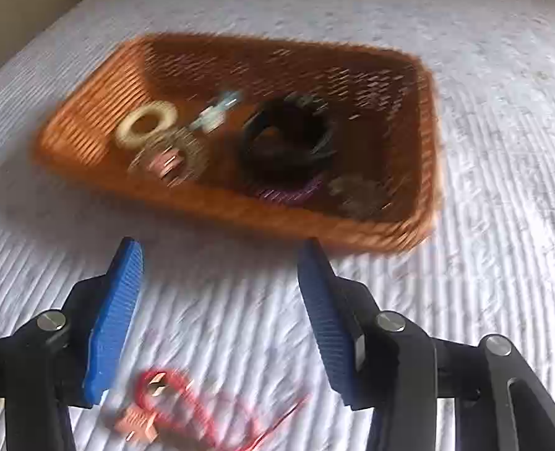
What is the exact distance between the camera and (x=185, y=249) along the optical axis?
0.26 meters

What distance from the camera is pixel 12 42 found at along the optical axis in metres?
1.01

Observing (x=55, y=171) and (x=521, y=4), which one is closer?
(x=55, y=171)

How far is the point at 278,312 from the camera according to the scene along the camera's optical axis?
235 millimetres

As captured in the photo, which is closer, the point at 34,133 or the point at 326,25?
the point at 34,133

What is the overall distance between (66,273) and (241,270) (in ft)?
0.43

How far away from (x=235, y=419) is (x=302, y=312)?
0.08m

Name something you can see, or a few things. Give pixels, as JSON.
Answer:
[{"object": "red cord bracelet", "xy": [200, 411]}]

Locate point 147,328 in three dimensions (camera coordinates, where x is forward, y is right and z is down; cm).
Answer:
(22.9, -8.0, 6.8)

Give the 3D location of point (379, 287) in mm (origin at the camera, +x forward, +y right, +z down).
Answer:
(243, 67, 42)

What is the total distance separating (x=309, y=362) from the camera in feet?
0.71

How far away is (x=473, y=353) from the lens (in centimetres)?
8.1

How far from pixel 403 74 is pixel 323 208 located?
132 mm

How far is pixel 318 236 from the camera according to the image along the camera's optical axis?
196 millimetres

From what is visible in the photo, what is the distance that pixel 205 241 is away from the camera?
0.27 meters

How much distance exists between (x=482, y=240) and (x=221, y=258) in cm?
19.0

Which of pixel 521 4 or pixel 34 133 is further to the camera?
pixel 521 4

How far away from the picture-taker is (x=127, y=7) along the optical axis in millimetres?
540
